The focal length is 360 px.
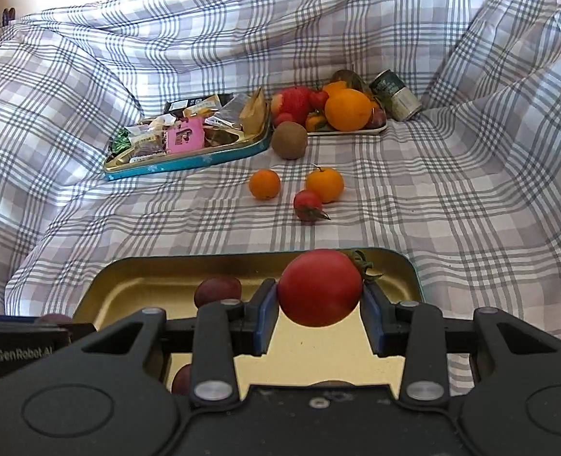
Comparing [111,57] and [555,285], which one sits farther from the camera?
[111,57]

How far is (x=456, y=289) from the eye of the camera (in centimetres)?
29.4

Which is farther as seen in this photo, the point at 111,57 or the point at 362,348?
the point at 111,57

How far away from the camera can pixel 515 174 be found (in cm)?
36.2

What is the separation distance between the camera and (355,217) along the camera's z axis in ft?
1.315

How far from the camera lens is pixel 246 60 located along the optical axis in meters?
0.663

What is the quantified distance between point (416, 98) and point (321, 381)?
522mm

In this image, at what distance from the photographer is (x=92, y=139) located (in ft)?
2.037

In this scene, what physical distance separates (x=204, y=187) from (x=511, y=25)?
49.7 centimetres

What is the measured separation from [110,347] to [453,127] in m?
0.538

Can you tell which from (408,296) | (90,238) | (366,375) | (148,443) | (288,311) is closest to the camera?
(148,443)

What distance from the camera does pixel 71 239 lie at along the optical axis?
0.468 m

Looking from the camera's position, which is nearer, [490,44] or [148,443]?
[148,443]

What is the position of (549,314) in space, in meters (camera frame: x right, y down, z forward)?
(0.242, 0.086, 0.259)

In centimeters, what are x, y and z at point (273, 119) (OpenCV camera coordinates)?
(-1.4, -18.0, 58.8)

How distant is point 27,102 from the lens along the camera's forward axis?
0.510 meters

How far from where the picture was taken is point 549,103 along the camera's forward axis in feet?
0.916

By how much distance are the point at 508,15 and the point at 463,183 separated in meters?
0.257

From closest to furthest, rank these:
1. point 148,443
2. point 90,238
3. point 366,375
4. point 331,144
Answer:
point 148,443 → point 366,375 → point 90,238 → point 331,144

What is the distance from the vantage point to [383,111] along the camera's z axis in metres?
0.558

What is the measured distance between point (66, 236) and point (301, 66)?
514mm

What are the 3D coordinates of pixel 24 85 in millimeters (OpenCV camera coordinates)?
(-491, -249, 515)

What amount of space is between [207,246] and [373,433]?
0.377 meters
